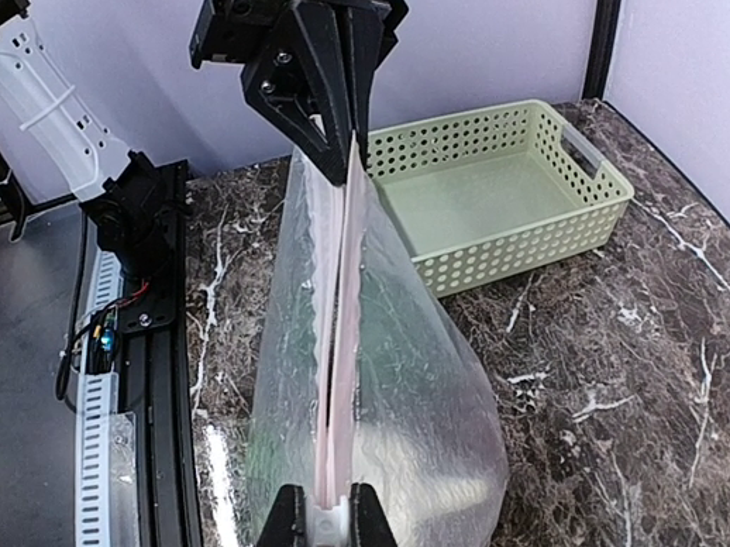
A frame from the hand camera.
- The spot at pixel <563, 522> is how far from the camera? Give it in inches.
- Depth: 13.6 in.
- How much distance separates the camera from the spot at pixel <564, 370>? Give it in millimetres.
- The spot at pixel <564, 370> sits about 435 mm away.
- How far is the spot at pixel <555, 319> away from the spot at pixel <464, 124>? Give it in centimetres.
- Estimated: 27.3 cm.
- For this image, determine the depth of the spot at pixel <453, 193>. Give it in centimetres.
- 59.6 cm or so.
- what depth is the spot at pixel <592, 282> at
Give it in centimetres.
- Looks like 49.8 cm.
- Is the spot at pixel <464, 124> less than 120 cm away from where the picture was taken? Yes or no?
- Yes
